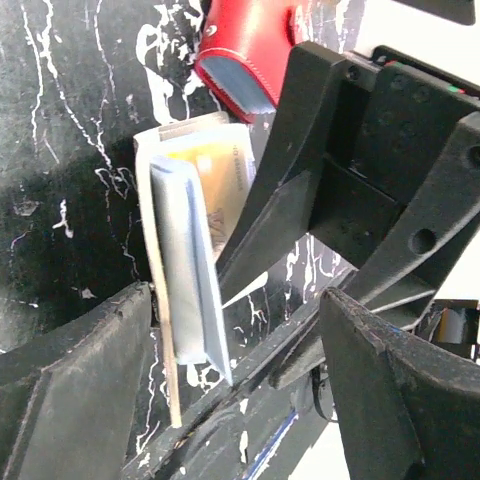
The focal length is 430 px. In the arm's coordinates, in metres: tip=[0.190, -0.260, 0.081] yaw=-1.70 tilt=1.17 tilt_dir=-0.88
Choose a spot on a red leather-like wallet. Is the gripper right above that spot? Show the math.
Red leather-like wallet: at (255, 29)
Spot straight below the gripper: (172, 285)
Offset right in the picture ~ 0.094 m
Offset up in the picture ~ 0.122 m
Picture right, in the arm's axes = (cos(yaw), sin(yaw)) = (cos(-1.70), sin(-1.70)) = (-0.129, -0.992)
Picture up, in the arm's axes = (-sin(yaw), cos(yaw)) = (0.992, -0.129)
Move = offset right * picture right + offset up * picture up = 0.094 * (-0.129, -0.992) + 0.122 * (0.992, -0.129) = (0.109, -0.109) m
Target = tip + move = (0.190, -0.260) + (0.109, -0.109) = (0.299, -0.369) m
Length of the move = sqrt(0.109**2 + (-0.109)**2) = 0.154 m
Lined up (within 0.02 m)? 0.154 >= 0.02, so no
